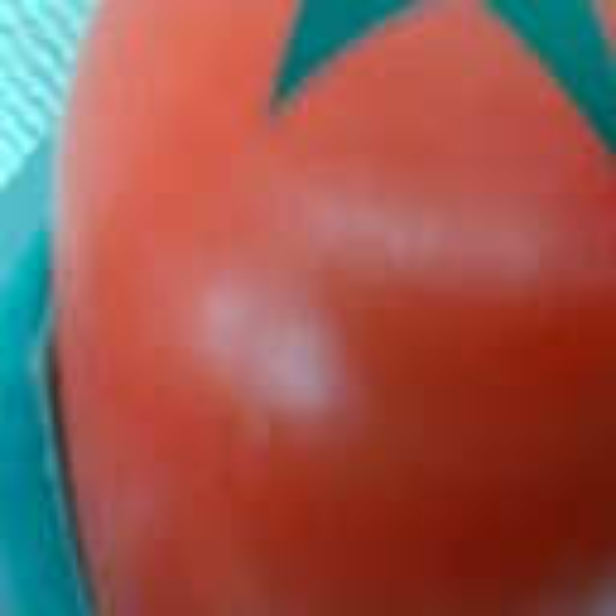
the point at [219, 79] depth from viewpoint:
0.05 m
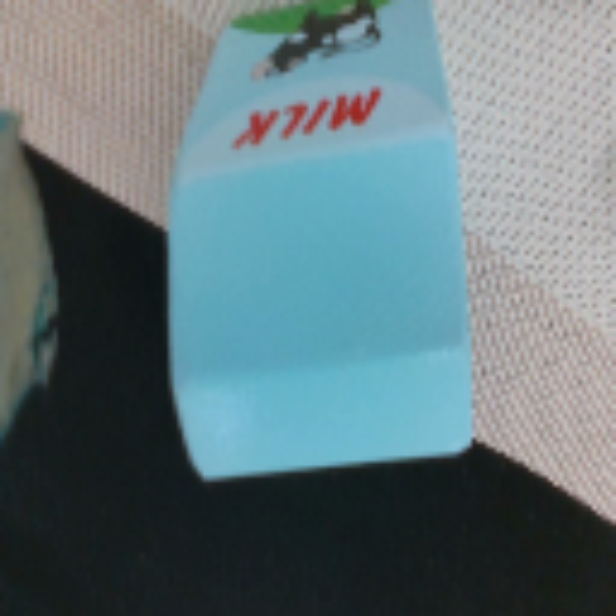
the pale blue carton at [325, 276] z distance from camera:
0.09 m
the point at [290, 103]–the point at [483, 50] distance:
0.06 m
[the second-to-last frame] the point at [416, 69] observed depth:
0.04 m
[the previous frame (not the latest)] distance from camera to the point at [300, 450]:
0.04 m
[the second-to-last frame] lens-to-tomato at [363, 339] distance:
0.04 m
